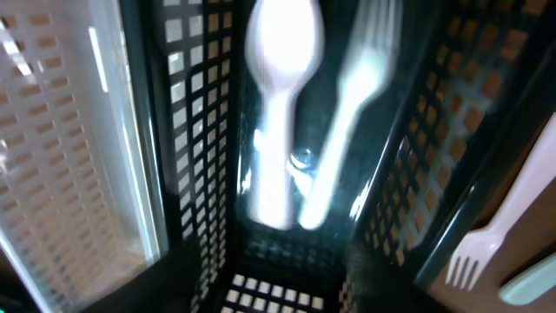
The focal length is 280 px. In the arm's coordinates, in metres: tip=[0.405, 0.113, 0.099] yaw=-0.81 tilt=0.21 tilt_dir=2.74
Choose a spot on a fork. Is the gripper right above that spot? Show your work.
Fork: at (481, 243)
Where the gripper would land: (307, 129)
Gap right in the picture ≈ 0.126 m
Gap up in the picture ≈ -0.070 m
Picture right, in the arm's axes = (cos(yaw), sin(yaw)) = (cos(-0.81), sin(-0.81)) = (0.689, -0.724)
Picture up, in the arm's axes = (-sin(yaw), cos(yaw)) = (0.724, 0.689)
Move = gap right · picture right + gap up · picture up = 0.126 · (0.689, -0.724) + (-0.070) · (0.724, 0.689) = (0.036, -0.139) m
Goal = tip + move = (0.405, 0.113) + (0.036, -0.139) = (0.441, -0.026) m
Distance to move = √(0.036² + (-0.139)²) = 0.144 m
Lined up (within 0.02 m)? 0.144 ≥ 0.02, so no
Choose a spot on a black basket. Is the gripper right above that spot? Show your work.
Black basket: at (475, 44)
Where the gripper would land: (307, 129)
Gap right in the picture ≈ 0.065 m
Gap up in the picture ≈ 0.062 m
Picture right, in the arm's axes = (cos(yaw), sin(yaw)) = (cos(-0.81), sin(-0.81)) = (0.689, -0.724)
Picture up, in the arm's axes = (-sin(yaw), cos(yaw)) = (0.724, 0.689)
Move = gap right · picture right + gap up · picture up = 0.065 · (0.689, -0.724) + 0.062 · (0.724, 0.689) = (0.090, -0.004) m
Goal = tip + move = (0.405, 0.113) + (0.090, -0.004) = (0.495, 0.109) m
Distance to move = √(0.090² + (-0.004)²) = 0.090 m
Lined up (within 0.02 m)? 0.090 ≥ 0.02, so no
